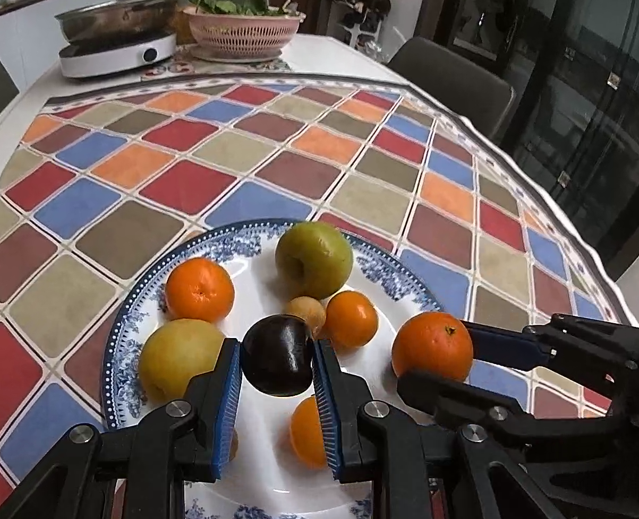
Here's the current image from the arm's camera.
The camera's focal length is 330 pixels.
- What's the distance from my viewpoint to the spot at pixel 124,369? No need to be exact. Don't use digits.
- fifteen centimetres
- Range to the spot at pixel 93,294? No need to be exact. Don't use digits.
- eighteen centimetres
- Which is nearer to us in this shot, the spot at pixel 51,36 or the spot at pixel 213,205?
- the spot at pixel 213,205
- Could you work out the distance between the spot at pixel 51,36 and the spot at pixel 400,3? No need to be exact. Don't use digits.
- one hundred ninety-five centimetres
